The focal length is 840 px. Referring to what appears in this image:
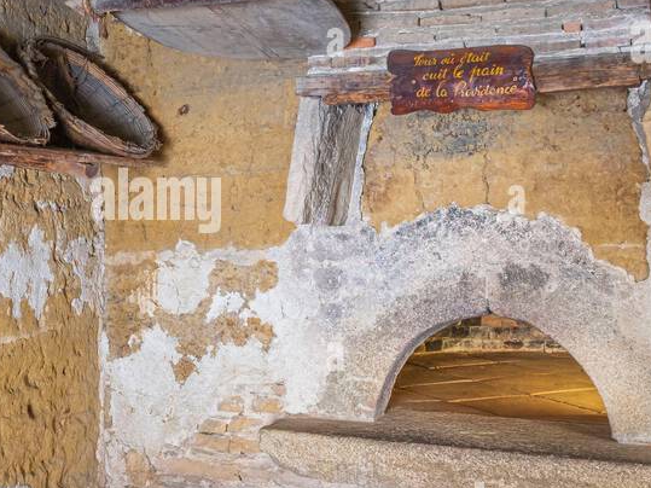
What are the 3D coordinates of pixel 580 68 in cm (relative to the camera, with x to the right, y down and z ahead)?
(78, -56, 291)

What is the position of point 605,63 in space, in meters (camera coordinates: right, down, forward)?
(0.85, -0.57, 2.90)

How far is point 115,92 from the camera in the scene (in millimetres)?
3638

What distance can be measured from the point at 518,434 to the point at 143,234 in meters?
1.79

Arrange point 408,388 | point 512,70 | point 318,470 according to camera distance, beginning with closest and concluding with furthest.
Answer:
point 512,70 < point 318,470 < point 408,388

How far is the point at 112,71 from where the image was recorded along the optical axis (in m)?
3.89

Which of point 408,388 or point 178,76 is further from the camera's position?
point 408,388

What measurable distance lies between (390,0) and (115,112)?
51.4 inches

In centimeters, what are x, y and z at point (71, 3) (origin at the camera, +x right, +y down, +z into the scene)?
(-115, -110, 370)

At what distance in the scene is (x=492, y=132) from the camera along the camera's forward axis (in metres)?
3.47

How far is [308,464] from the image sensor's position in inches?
135

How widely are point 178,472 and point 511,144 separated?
78.2 inches

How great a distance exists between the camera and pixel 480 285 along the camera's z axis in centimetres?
345

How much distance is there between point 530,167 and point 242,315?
131 cm

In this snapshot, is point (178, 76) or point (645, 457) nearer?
point (645, 457)

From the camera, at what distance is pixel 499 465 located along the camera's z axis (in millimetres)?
3240

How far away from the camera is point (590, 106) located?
11.1ft

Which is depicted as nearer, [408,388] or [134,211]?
[134,211]

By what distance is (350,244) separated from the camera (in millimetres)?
3588

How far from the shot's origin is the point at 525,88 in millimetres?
2906

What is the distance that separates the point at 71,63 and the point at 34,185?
580 mm

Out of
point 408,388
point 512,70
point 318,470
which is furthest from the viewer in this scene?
point 408,388

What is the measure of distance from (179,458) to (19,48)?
1.92 meters
